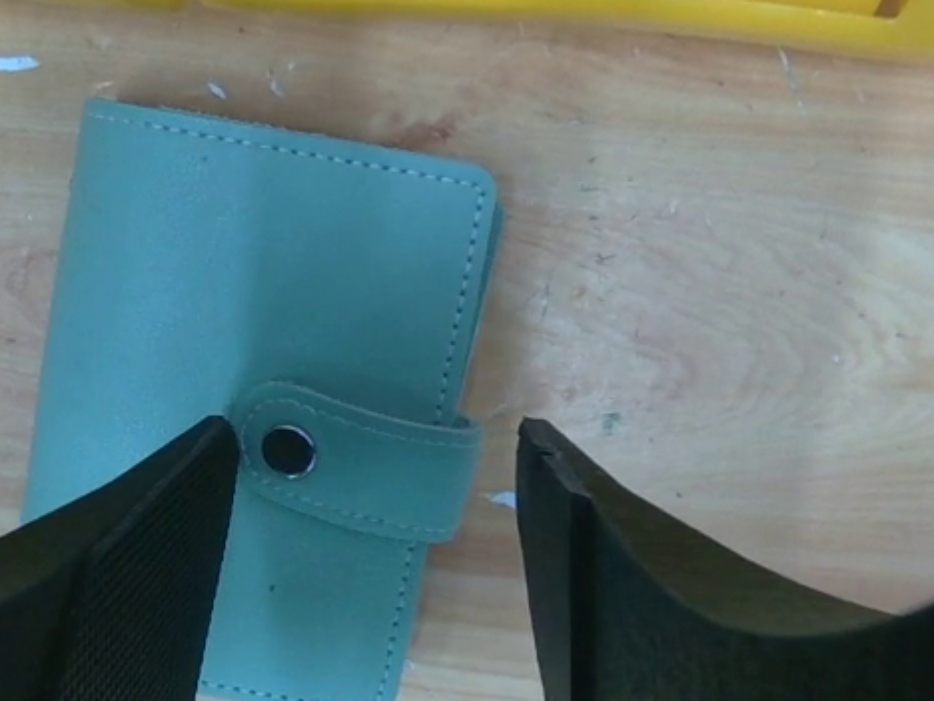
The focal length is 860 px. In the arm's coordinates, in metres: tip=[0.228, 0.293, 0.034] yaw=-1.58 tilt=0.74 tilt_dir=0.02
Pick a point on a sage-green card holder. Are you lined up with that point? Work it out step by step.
Sage-green card holder: pixel (278, 252)
Going straight down, the gripper lands at: (374, 445)
Offset right in the picture ≈ -0.016 m
Offset up in the picture ≈ 0.033 m
Picture right, in the arm's axes = (cos(yaw), sin(yaw)) = (cos(-1.58), sin(-1.58)) = (-0.009, -1.000)
Picture up, in the arm's axes = (-sin(yaw), cos(yaw)) = (1.000, -0.009)
Move = offset right × picture right + offset up × picture up = -0.016 × (-0.009, -1.000) + 0.033 × (1.000, -0.009) = (0.033, 0.016) m
New position = tip + move = (0.228, 0.293) + (0.033, 0.016) = (0.261, 0.309) m
Length of the move = √(0.033² + 0.016²) = 0.037 m
Lined up (within 0.02 m)? 0.037 ≥ 0.02, so no
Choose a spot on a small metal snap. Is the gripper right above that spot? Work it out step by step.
Small metal snap: pixel (290, 452)
Going straight down, the gripper lands at: (374, 445)
Offset right in the picture ≈ -0.014 m
Offset up in the picture ≈ 0.000 m
Picture right, in the arm's axes = (cos(yaw), sin(yaw)) = (cos(-1.58), sin(-1.58)) = (-0.009, -1.000)
Picture up, in the arm's axes = (-sin(yaw), cos(yaw)) = (1.000, -0.009)
Move = offset right × picture right + offset up × picture up = -0.014 × (-0.009, -1.000) + 0.000 × (1.000, -0.009) = (0.000, 0.014) m
New position = tip + move = (0.228, 0.293) + (0.000, 0.014) = (0.228, 0.307) m
Length of the move = √(0.000² + 0.014²) = 0.014 m
Lined up (within 0.02 m)? 0.014 < 0.02, so yes
